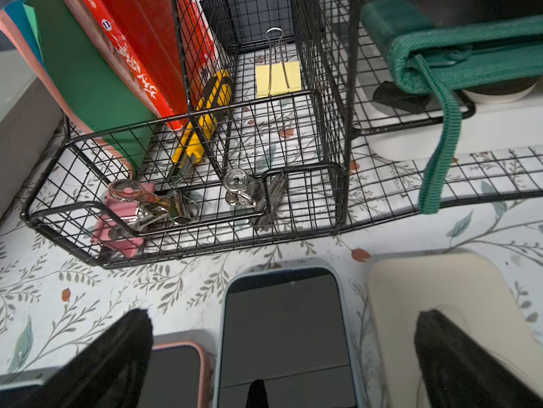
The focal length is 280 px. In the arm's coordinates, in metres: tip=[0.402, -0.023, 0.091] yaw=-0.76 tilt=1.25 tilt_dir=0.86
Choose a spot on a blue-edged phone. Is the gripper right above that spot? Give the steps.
Blue-edged phone: pixel (283, 334)
Going straight down, the gripper lands at: (306, 374)
Gap right in the image ≈ -0.013 m
Gap up in the image ≈ 0.018 m
Image right, in the arm's axes = (cos(yaw), sin(yaw)) = (cos(-0.76), sin(-0.76)) = (0.725, -0.689)
Image up, in the arm's axes = (-sin(yaw), cos(yaw)) = (0.689, 0.725)
Move = gap right · image right + gap up · image up = -0.013 · (0.725, -0.689) + 0.018 · (0.689, 0.725) = (0.003, 0.022) m
New position = tip + move = (0.402, -0.023) + (0.003, 0.022) = (0.405, -0.001) m
Distance to move = √(0.003² + 0.022²) = 0.022 m
Lined up (within 0.02 m)? 0.022 ≥ 0.02, so no
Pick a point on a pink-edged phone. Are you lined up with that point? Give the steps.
Pink-edged phone: pixel (175, 378)
Going straight down, the gripper lands at: (306, 374)
Gap right in the image ≈ -0.072 m
Gap up in the image ≈ -0.001 m
Image right, in the arm's axes = (cos(yaw), sin(yaw)) = (cos(-0.76), sin(-0.76)) = (0.725, -0.689)
Image up, in the arm's axes = (-sin(yaw), cos(yaw)) = (0.689, 0.725)
Move = gap right · image right + gap up · image up = -0.072 · (0.725, -0.689) + (-0.001) · (0.689, 0.725) = (-0.053, 0.049) m
New position = tip + move = (0.402, -0.023) + (-0.053, 0.049) = (0.349, 0.026) m
Distance to move = √((-0.053)² + 0.049²) = 0.072 m
Lined up (within 0.02 m)? 0.072 ≥ 0.02, so no
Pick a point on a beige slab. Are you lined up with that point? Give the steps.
Beige slab: pixel (452, 290)
Going straight down, the gripper lands at: (306, 374)
Gap right in the image ≈ 0.088 m
Gap up in the image ≈ 0.038 m
Image right, in the arm's axes = (cos(yaw), sin(yaw)) = (cos(-0.76), sin(-0.76)) = (0.725, -0.689)
Image up, in the arm's axes = (-sin(yaw), cos(yaw)) = (0.689, 0.725)
Move = gap right · image right + gap up · image up = 0.088 · (0.725, -0.689) + 0.038 · (0.689, 0.725) = (0.090, -0.033) m
New position = tip + move = (0.402, -0.023) + (0.090, -0.033) = (0.492, -0.056) m
Distance to move = √(0.090² + (-0.033)²) = 0.096 m
Lined up (within 0.02 m)? 0.096 ≥ 0.02, so no
